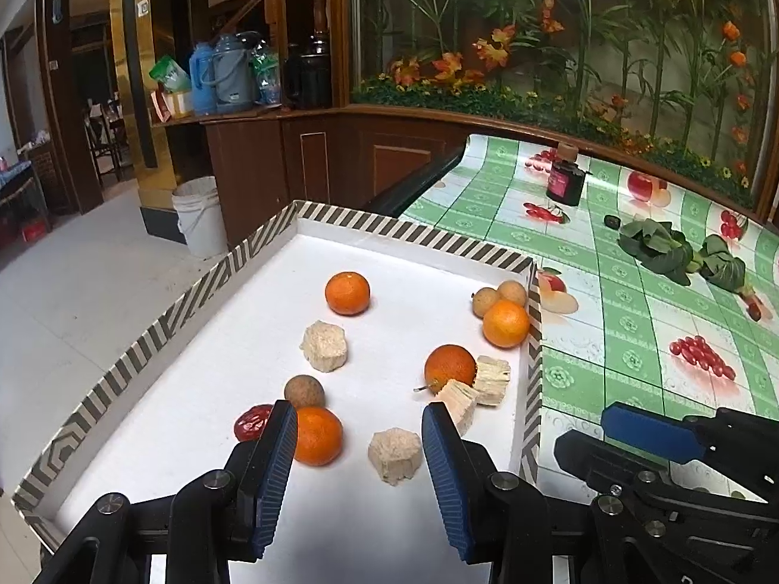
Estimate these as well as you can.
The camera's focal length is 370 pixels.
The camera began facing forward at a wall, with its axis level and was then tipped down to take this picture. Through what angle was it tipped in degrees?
37 deg
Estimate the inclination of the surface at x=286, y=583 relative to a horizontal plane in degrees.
2 deg
